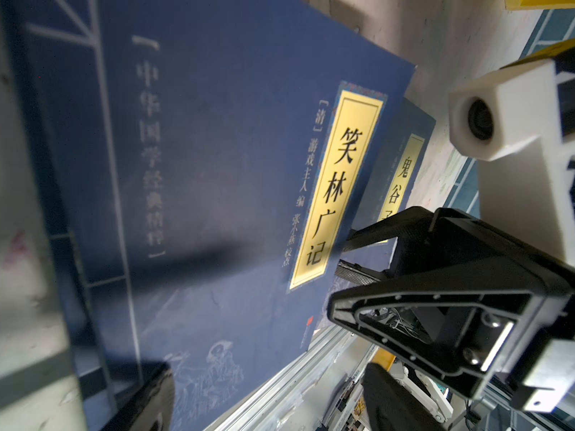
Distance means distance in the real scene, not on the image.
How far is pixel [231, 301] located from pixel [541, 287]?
4.5 inches
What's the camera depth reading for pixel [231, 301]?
3.8 inches
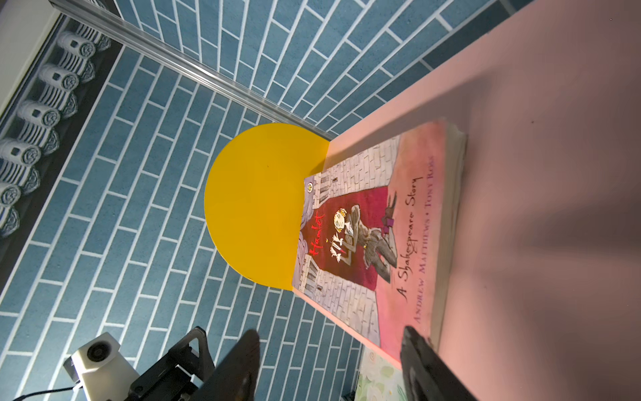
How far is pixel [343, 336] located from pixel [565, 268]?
29.7 inches
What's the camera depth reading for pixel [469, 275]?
4.5 inches
